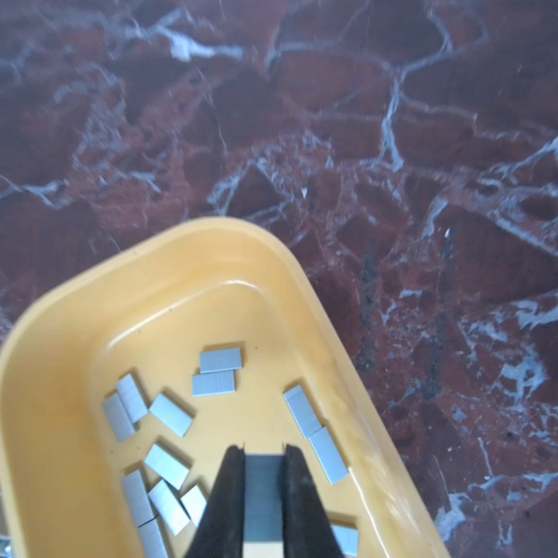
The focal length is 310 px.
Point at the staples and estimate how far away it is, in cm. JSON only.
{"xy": [220, 359], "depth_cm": 20.3}
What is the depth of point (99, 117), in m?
0.26
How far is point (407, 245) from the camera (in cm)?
21.8
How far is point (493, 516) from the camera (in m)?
0.18
